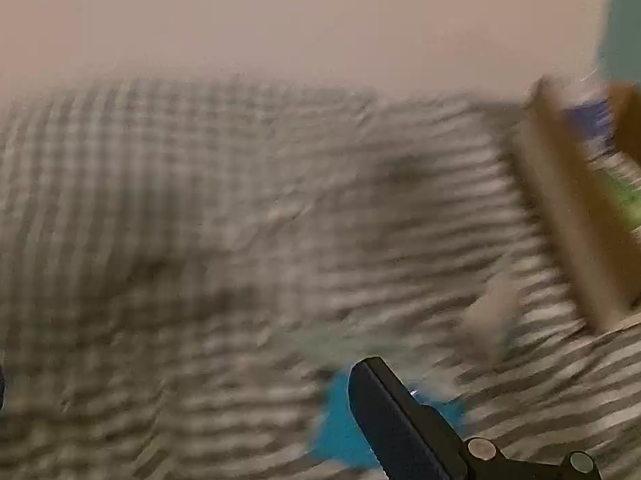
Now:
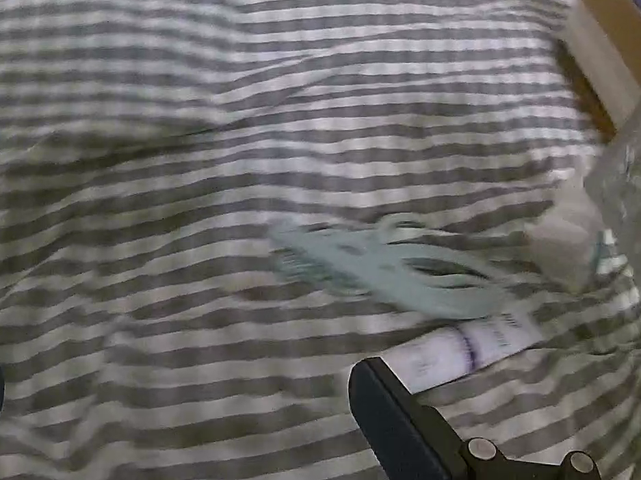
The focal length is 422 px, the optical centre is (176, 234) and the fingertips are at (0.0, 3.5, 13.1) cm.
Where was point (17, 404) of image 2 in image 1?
[92, 440]
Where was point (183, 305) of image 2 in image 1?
[205, 379]
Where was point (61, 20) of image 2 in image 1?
[111, 149]
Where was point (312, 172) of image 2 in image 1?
[297, 280]
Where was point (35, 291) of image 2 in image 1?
[101, 365]
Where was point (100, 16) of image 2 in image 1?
[141, 146]
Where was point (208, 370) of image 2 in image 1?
[220, 421]
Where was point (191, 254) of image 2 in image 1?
[211, 341]
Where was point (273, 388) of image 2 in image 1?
[264, 431]
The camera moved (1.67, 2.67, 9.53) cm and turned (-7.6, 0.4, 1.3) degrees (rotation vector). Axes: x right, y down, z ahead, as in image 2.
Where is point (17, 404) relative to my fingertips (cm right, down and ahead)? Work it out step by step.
Same point in image 1: (92, 440)
Lens distortion: too large to triangulate
Depth ≈ 16.7 cm
Right of the camera ≈ -7.1 cm
Down from the camera ≈ 7.5 cm
From the fingertips = (right, down, depth) − fingertips = (-7.1, 7.5, 16.7) − (0.0, 3.5, 13.1) = (-7.1, 4.0, 3.6) cm
If I closed now, would that point be between the fingertips? no
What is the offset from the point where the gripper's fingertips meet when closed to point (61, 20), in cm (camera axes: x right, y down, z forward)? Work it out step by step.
Same point in image 1: (111, 149)
Lens distortion: too large to triangulate
Depth ≈ 24.6 cm
Right of the camera ≈ -7.6 cm
Down from the camera ≈ -14.2 cm
From the fingertips = (right, down, depth) − fingertips = (-7.6, -14.2, 24.6) − (0.0, 3.5, 13.1) = (-7.6, -17.7, 11.5) cm
If I closed now, would that point be between the fingertips? no
